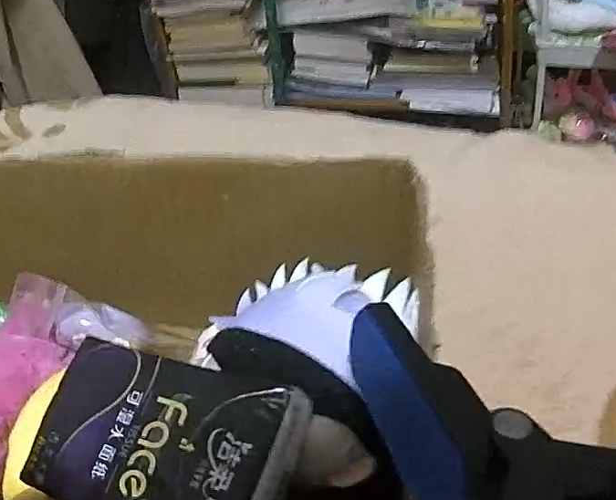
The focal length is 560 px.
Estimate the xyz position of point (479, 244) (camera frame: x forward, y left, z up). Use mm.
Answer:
(326, -103, 0)

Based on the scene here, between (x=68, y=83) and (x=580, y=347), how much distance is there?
1061 millimetres

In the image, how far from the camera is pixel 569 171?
0.366 meters

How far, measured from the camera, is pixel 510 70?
0.958 metres

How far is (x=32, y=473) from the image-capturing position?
0.420ft

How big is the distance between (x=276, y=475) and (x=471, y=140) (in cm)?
33.5

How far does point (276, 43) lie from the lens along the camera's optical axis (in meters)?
0.892

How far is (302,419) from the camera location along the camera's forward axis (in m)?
0.131

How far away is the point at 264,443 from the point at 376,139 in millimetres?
323

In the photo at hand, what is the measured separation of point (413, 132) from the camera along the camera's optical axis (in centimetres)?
41.6

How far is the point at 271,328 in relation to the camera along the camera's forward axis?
0.533 feet

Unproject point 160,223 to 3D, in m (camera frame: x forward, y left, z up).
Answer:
(0.230, 0.062, 0.011)

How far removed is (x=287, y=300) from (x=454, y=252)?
0.589 feet

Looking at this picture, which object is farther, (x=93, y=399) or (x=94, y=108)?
(x=94, y=108)

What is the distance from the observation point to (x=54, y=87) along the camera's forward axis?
103.4cm

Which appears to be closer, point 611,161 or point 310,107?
point 611,161
